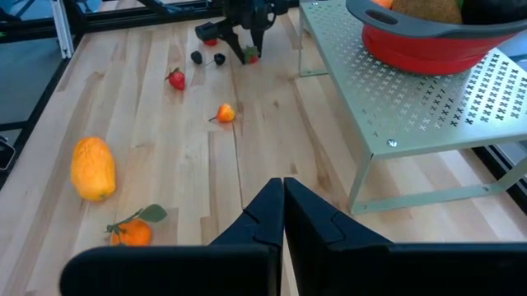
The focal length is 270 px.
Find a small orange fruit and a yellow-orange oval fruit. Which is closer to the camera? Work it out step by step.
Small orange fruit: pixel (134, 235), depth ~ 32.2 cm
Yellow-orange oval fruit: pixel (92, 161), depth ~ 37.2 cm
Depths: 32.2 < 37.2
Closer: small orange fruit
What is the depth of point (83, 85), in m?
0.56
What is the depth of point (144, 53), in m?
0.62
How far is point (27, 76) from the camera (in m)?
0.59
